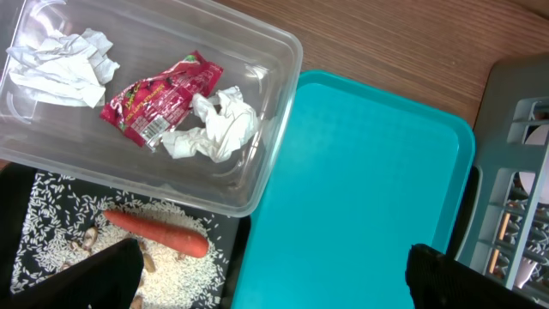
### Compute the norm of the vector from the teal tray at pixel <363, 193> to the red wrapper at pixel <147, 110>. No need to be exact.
30cm.

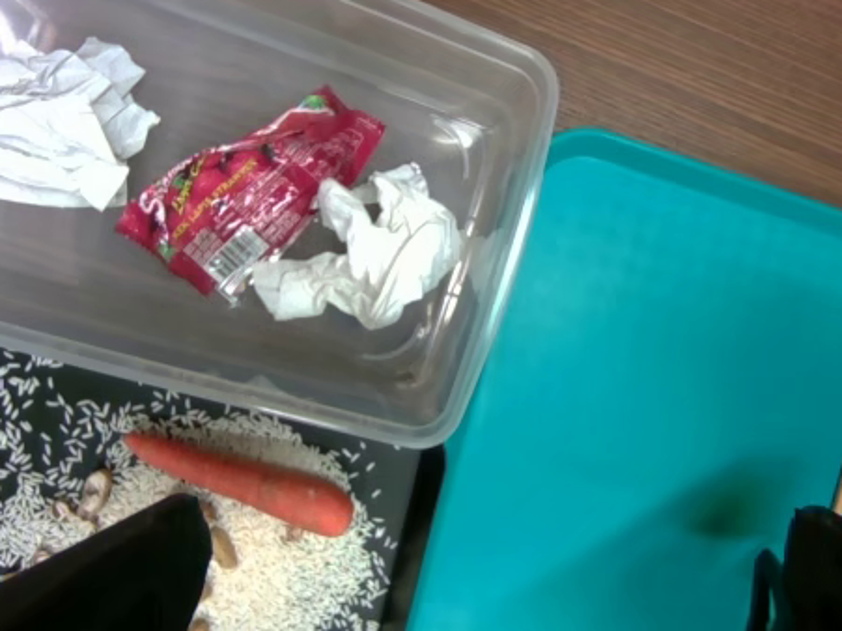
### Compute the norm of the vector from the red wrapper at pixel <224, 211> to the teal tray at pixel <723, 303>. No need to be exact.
31cm.

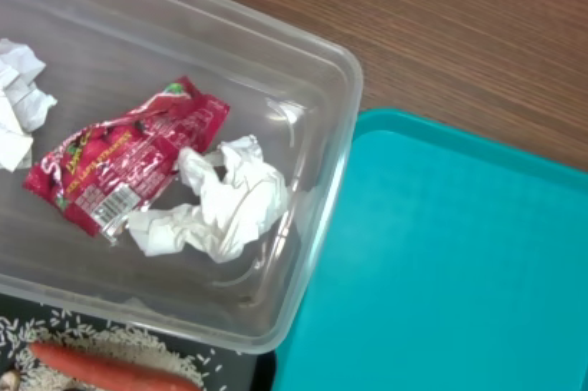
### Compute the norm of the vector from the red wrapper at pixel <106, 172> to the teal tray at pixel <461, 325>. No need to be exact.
31cm.

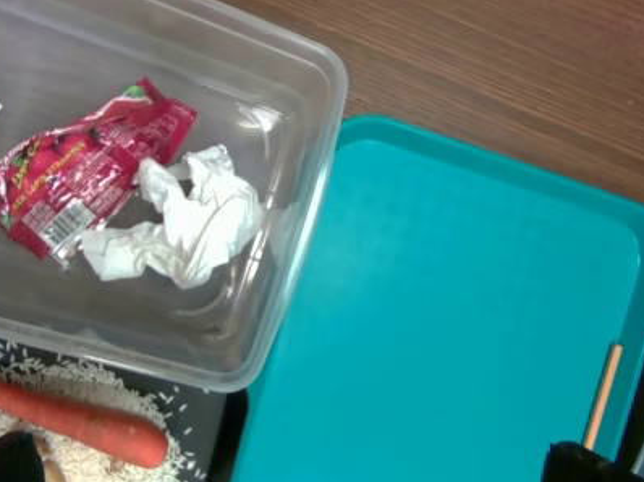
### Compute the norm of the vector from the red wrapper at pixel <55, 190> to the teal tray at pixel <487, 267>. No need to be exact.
31cm.

